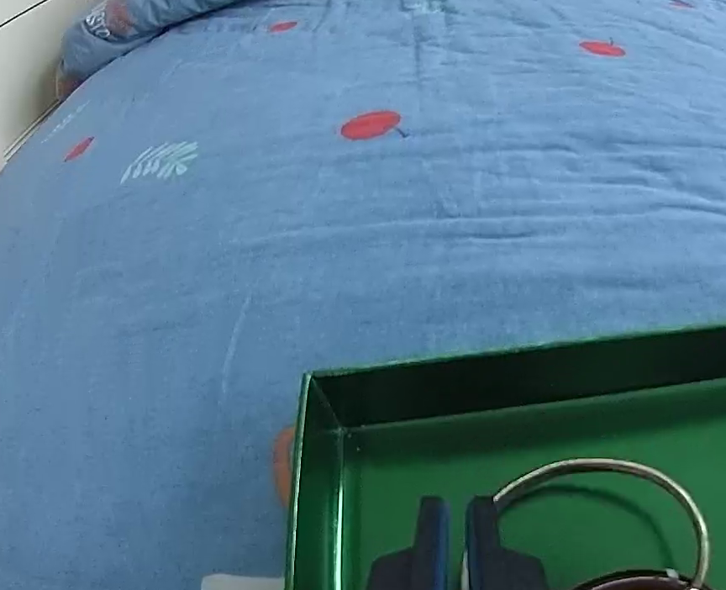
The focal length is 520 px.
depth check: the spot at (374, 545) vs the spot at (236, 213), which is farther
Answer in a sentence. In terms of distance to the camera, between the spot at (374, 545) and the spot at (236, 213) the larger belongs to the spot at (236, 213).
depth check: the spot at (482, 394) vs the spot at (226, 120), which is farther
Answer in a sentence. In terms of distance to the camera, between the spot at (482, 394) and the spot at (226, 120) the larger belongs to the spot at (226, 120).
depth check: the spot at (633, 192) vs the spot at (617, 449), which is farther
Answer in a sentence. In terms of distance to the camera, between the spot at (633, 192) and the spot at (617, 449) the larger belongs to the spot at (633, 192).
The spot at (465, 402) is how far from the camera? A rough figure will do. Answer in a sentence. The camera depth at the spot at (465, 402) is 16 cm.
